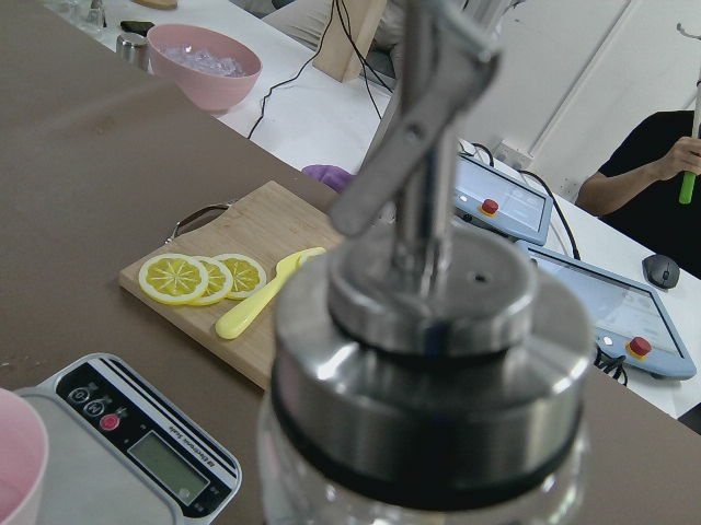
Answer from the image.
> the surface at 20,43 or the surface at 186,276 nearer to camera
the surface at 186,276
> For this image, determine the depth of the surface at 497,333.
15.3 cm
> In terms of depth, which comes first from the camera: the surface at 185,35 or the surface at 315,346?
the surface at 315,346
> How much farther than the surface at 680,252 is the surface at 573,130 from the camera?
93.7 cm
